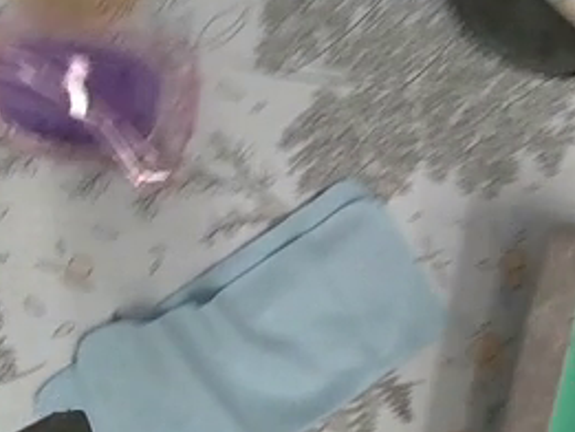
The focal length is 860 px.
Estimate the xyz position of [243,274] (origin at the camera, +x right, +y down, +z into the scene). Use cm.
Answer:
(-1.5, 2.1, 30.2)

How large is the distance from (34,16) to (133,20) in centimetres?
3.0

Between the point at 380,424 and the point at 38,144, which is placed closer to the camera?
the point at 38,144

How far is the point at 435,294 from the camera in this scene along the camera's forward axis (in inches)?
12.75

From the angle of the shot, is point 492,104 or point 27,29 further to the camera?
point 492,104

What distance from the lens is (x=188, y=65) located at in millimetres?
292

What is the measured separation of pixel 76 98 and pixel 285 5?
0.076m

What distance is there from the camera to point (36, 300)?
0.933ft

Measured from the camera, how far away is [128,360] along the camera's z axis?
11.42 inches

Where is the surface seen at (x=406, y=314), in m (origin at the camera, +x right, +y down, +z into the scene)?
(0.045, 0.037, 0.321)

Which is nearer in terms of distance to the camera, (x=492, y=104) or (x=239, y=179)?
(x=239, y=179)

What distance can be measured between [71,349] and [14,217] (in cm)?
4.7

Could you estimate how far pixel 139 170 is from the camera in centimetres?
29.0

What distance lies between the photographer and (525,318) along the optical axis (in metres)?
0.336

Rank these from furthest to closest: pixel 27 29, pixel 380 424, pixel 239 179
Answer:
pixel 380 424, pixel 239 179, pixel 27 29

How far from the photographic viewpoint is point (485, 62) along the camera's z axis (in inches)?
12.68

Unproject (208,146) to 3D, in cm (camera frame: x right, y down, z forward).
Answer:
(-2.6, -2.3, 29.6)

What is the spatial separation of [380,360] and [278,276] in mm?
52

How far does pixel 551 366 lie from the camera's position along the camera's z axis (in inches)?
11.06

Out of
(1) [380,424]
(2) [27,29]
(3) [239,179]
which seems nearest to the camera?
(2) [27,29]

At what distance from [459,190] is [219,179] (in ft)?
0.299

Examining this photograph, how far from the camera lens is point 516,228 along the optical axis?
13.05 inches

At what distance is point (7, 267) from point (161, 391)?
64mm
